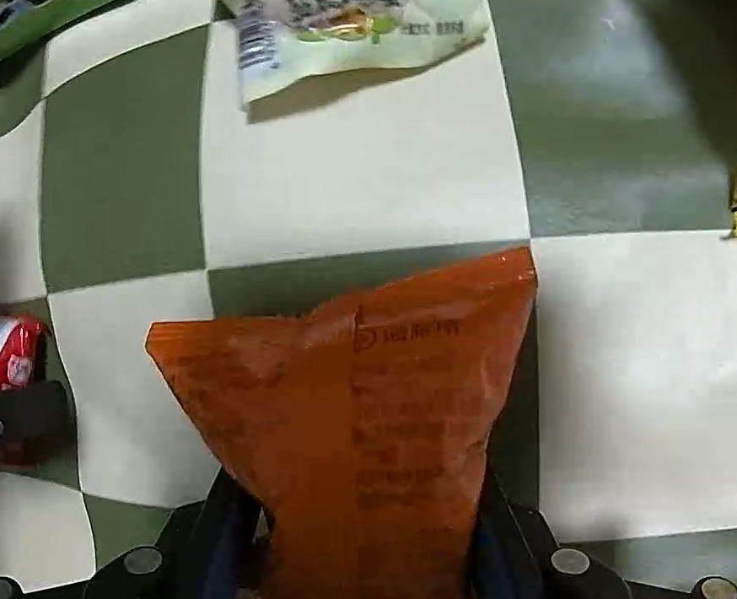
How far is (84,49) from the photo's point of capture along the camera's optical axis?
15.0 cm

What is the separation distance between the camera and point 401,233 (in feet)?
0.387

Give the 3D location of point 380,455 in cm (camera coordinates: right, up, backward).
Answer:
(0.2, -2.6, -8.6)

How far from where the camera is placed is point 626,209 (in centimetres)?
10.6

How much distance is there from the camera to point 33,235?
0.147 m

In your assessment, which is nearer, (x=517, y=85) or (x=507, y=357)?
(x=507, y=357)

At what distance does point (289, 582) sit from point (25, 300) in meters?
0.126

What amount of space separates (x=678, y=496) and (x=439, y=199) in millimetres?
90

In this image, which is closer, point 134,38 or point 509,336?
point 509,336

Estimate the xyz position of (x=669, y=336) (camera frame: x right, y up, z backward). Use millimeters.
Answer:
(67, -7, -103)

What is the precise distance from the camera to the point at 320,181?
4.86 inches

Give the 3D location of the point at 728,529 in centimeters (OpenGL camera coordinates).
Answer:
(9.2, -5.6, -9.9)

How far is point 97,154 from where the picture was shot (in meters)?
0.143

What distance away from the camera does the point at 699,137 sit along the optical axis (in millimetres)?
101

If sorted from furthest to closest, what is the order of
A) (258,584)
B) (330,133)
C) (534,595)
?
(330,133) > (258,584) > (534,595)

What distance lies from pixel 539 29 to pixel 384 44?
38 mm

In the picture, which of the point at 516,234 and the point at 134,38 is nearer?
the point at 516,234

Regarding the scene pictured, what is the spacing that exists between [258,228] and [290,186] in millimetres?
13

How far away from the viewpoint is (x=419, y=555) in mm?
88

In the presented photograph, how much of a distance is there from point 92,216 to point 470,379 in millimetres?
121

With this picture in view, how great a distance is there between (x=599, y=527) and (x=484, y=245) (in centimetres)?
7.1

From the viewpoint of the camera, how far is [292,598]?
0.093 meters

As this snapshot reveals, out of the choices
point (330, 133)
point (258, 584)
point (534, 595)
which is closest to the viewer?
point (534, 595)
